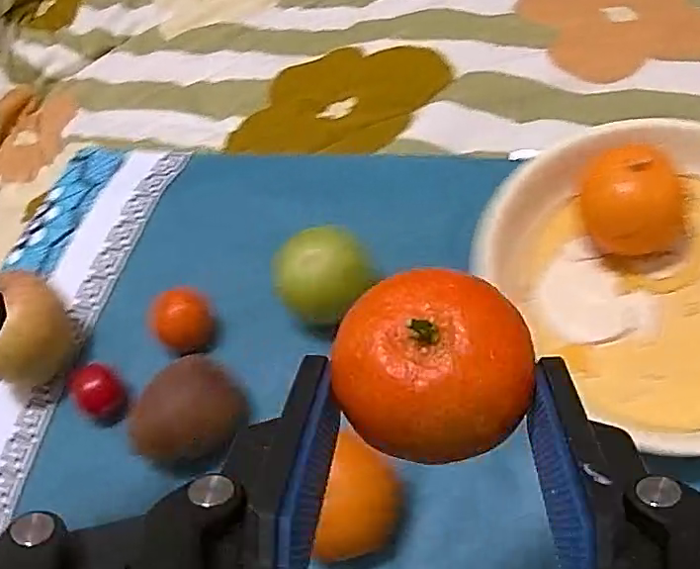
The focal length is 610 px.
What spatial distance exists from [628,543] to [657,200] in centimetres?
23.7

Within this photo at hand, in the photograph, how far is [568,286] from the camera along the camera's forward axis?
29.8cm

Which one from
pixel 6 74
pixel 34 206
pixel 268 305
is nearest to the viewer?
pixel 268 305

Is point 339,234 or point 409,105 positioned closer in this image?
point 339,234

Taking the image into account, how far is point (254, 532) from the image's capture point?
0.076 meters

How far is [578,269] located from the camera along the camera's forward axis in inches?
11.90

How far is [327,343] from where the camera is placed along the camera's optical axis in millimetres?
326

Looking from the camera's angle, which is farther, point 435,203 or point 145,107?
point 145,107

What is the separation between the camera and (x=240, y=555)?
0.073 metres

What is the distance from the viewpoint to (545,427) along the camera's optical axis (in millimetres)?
99

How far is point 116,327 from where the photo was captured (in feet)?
1.219

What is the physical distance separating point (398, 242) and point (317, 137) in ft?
1.335

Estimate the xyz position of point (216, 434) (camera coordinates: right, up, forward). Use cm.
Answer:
(-6.7, -7.4, 28.8)

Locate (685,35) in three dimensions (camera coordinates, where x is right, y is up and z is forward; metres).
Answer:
(0.442, 0.327, 0.666)

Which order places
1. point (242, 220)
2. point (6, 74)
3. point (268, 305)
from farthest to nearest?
point (6, 74), point (242, 220), point (268, 305)

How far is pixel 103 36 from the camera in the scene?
40.71 inches

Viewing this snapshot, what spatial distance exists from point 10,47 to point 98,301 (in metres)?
0.911

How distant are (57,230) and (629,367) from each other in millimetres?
416

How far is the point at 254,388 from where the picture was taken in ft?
1.050

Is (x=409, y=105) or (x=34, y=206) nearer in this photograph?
(x=409, y=105)

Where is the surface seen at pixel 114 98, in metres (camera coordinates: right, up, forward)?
(-0.402, 0.298, 0.928)

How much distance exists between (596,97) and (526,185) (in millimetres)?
428

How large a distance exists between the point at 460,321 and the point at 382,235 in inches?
10.16
